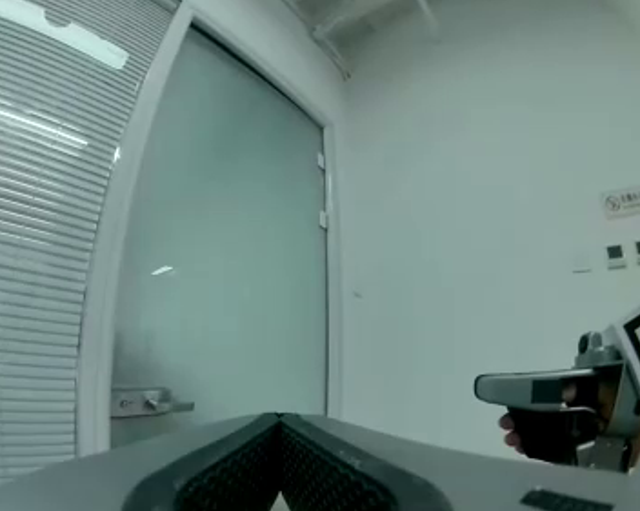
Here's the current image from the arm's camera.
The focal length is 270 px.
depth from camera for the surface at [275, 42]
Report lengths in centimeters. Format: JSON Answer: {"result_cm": 124.9}
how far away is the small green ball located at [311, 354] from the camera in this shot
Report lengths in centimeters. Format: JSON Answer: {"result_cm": null}
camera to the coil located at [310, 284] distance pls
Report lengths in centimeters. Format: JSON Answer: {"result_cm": null}
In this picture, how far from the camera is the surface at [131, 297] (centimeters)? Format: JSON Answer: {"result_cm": 54.5}
